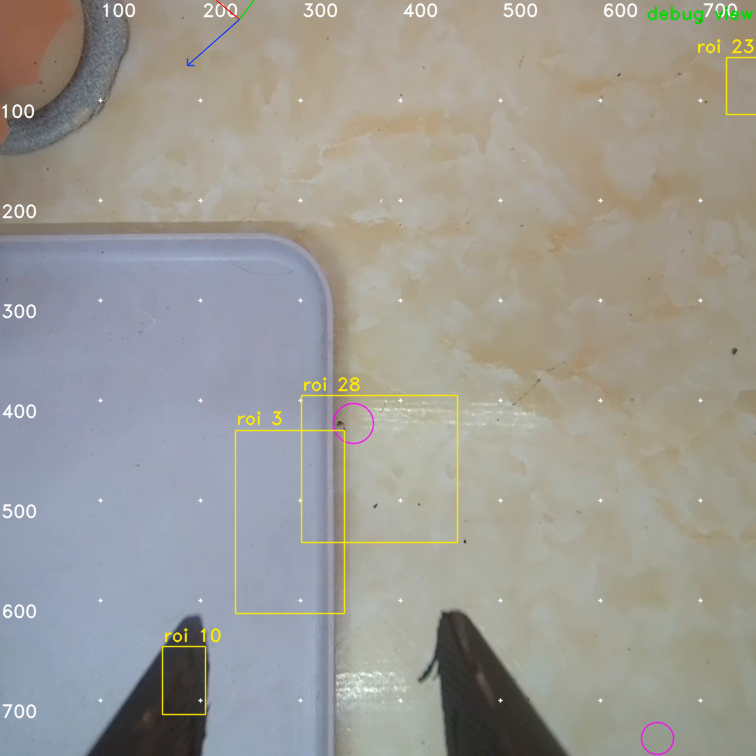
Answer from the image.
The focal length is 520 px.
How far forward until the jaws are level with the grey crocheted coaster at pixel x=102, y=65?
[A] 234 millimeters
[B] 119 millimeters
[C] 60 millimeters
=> [A] 234 millimeters
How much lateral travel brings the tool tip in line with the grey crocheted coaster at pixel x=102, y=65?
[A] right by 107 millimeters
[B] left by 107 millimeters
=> [B] left by 107 millimeters
